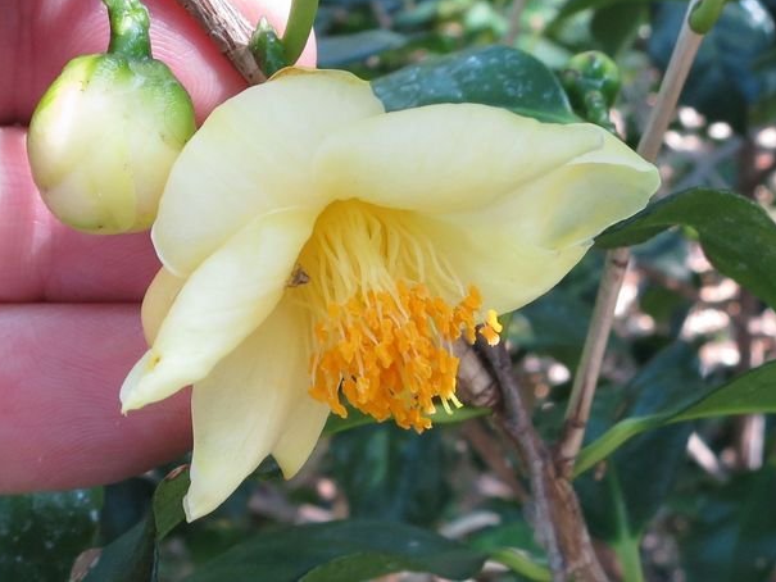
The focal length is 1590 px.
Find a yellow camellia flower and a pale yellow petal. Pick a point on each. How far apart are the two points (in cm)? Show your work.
Yellow camellia flower: pixel (352, 259), depth ≈ 16.5 cm
Pale yellow petal: pixel (447, 155), depth ≈ 14.6 cm
Offset across the image ≈ 1.5 cm
Depth offset = 16.5 − 14.6 = 1.9 cm
Distance = √(offset across the image² + depth offset²) = √(1.5² + 1.9²) = 2.4 cm
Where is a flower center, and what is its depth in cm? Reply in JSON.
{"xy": [382, 315], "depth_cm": 16.1}
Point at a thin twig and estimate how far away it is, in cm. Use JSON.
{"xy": [621, 254], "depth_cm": 17.9}
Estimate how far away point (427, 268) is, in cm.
16.9
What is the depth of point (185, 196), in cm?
14.3
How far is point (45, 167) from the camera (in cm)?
14.8
